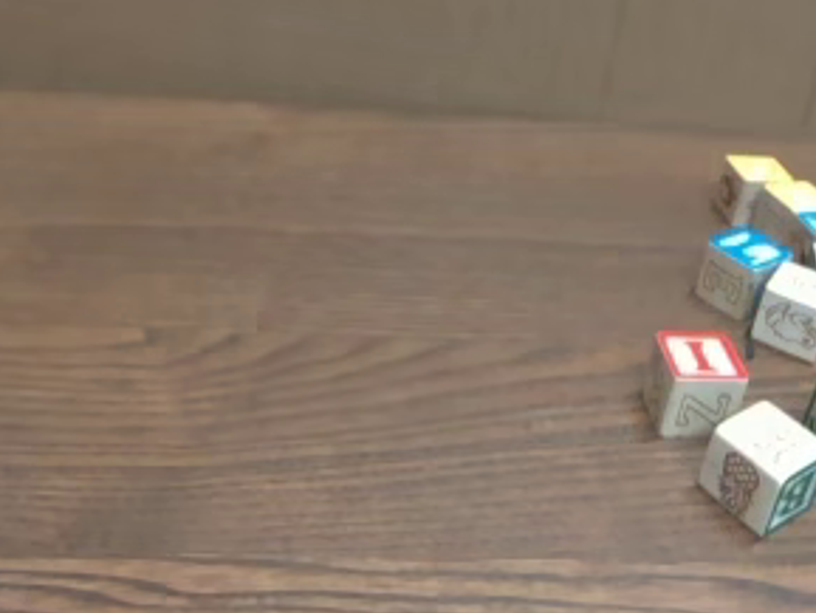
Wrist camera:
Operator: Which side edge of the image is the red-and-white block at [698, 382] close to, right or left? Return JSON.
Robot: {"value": "right"}
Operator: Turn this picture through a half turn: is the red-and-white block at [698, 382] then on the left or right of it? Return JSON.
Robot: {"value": "left"}
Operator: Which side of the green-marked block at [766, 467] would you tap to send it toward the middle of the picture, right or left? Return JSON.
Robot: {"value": "right"}
